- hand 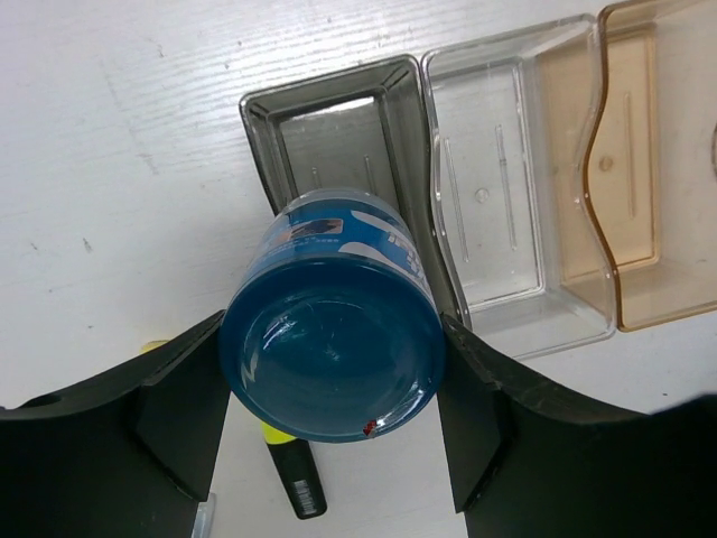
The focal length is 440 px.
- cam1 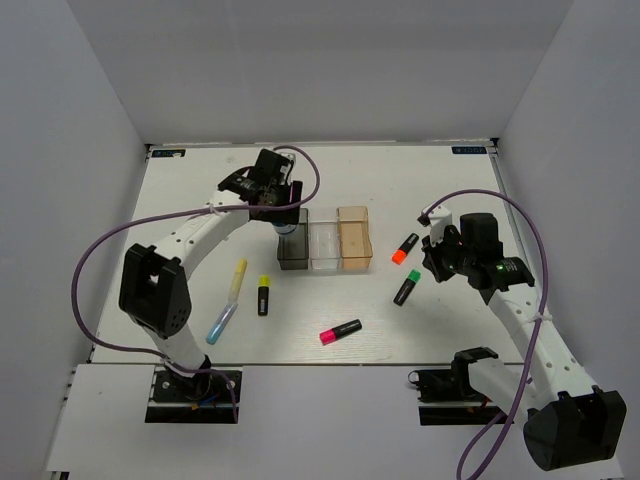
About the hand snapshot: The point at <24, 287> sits 26.8 centimeters from the camera.
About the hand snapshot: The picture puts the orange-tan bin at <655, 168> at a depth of 27.8 centimeters.
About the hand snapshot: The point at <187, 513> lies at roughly 10.3 centimeters from the camera.
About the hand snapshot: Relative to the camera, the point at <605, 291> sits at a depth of 23.7 centimeters.
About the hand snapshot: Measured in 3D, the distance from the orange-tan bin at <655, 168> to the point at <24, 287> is 40.4 centimeters.
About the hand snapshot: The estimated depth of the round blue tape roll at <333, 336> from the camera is 12.1 centimeters.
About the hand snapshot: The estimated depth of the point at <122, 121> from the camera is 24.6 centimeters.
